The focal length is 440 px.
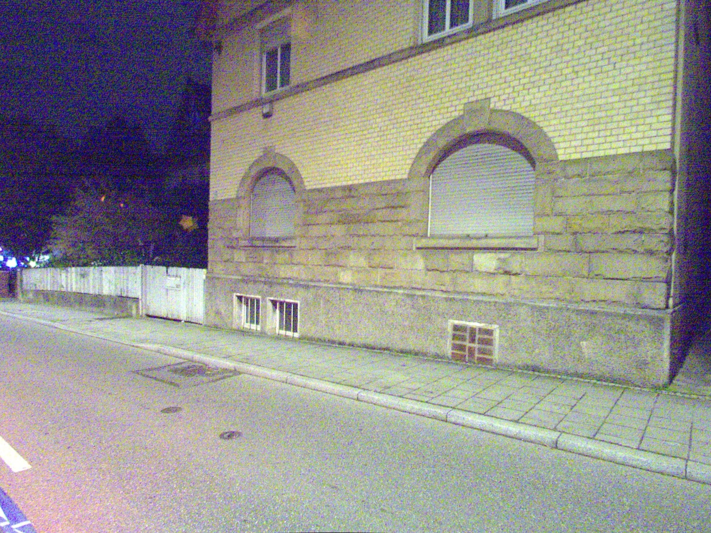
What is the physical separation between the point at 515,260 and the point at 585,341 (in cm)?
129

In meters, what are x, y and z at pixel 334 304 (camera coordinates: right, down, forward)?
(-0.39, 0.69, 8.15)

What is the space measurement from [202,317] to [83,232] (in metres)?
8.52

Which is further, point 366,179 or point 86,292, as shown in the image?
point 86,292

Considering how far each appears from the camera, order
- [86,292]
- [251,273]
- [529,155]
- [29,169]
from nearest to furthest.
[529,155], [251,273], [86,292], [29,169]

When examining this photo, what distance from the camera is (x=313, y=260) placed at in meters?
8.52

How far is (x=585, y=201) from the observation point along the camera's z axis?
18.4 feet

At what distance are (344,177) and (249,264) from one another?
318 cm

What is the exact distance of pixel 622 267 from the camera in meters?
5.36

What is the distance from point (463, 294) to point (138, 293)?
10.4 m

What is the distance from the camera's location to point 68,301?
54.5ft

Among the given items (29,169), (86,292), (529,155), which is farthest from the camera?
(29,169)

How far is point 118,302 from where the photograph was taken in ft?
45.2

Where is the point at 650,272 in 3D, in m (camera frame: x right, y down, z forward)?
(3.34, 0.07, 5.18)

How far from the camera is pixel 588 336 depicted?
5.51 meters

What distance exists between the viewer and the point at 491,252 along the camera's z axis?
20.8 feet

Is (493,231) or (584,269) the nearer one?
(584,269)

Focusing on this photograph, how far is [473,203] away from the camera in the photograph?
6.75 m

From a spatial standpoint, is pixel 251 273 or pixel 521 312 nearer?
pixel 521 312

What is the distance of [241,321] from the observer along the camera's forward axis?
10190mm

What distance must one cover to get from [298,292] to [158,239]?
451 inches

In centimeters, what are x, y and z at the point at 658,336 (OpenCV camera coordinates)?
(336, 75, 508)

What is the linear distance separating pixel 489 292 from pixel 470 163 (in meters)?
1.93
